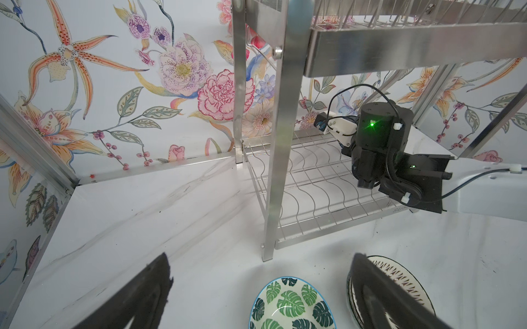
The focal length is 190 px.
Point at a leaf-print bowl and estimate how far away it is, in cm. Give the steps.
Location: (289, 305)
Edges: (254, 302), (326, 302)
Size in the image = 326 − 254 = 72 px
Real size ≈ 10.7 cm
Distance from the camera = focal length × real size ÷ size in the image = 190 × 10.7 ÷ 72 = 28.2 cm
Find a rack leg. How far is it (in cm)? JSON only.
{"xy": [297, 33], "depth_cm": 12.4}
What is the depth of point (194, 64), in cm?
43.2
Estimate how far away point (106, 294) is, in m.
0.318
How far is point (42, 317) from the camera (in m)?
0.295
